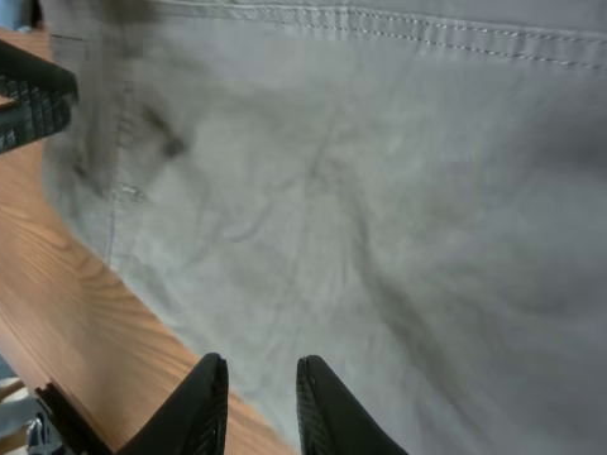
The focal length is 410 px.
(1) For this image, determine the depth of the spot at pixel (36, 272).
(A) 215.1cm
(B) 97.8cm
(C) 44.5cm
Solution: C
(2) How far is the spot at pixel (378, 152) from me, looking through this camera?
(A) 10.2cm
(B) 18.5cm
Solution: B
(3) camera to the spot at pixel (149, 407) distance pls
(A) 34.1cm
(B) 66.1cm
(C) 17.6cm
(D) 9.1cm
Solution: A
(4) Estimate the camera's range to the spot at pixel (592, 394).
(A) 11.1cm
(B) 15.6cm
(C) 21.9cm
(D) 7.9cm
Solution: B
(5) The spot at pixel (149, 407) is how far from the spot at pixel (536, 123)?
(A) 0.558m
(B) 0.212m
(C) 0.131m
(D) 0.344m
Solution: D
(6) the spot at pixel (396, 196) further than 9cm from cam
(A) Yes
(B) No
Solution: A
